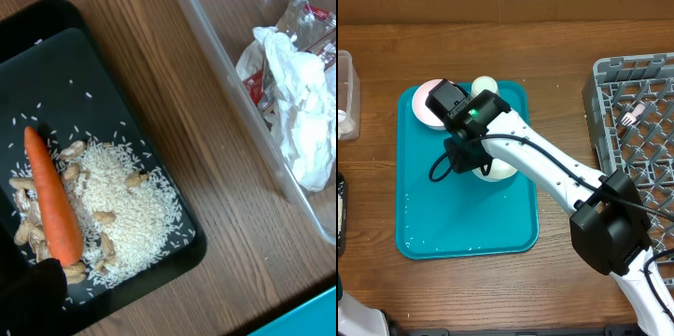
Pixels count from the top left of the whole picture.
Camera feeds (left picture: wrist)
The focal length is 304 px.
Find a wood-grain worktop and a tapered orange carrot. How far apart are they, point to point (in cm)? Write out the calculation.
Wood-grain worktop: pixel (218, 168), depth ≈ 31.5 cm
Tapered orange carrot: pixel (51, 210), depth ≈ 28.0 cm
Gap across the image ≈ 16.1 cm
Depth gap = 31.5 − 28.0 = 3.5 cm
Straight-line distance = √(gap across the image² + depth gap²) = √(16.1² + 3.5²) = 16.5 cm
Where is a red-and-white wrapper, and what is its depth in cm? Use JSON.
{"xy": [320, 22], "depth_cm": 29.2}
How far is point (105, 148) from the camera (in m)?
0.301
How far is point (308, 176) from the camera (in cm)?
30.0
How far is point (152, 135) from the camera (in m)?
0.308
